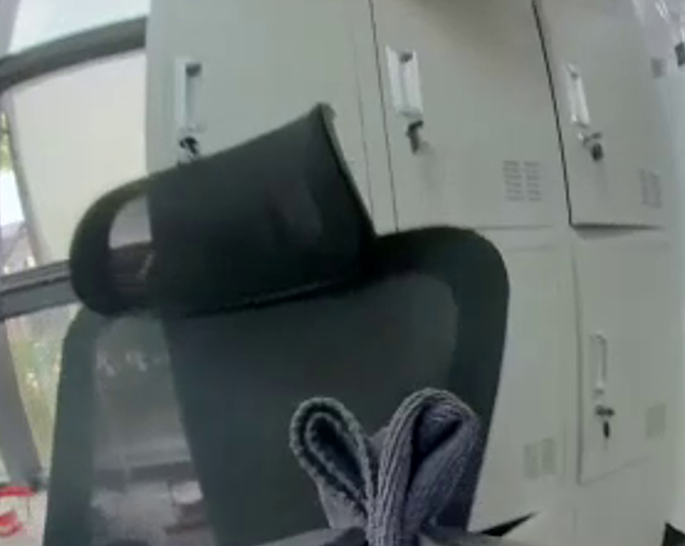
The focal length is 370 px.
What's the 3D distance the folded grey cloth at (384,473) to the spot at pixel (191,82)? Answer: Roughly 0.563 metres
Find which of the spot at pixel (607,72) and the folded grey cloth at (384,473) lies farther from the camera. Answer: The spot at pixel (607,72)
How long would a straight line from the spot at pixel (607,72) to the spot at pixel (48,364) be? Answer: Roughly 1.811 metres
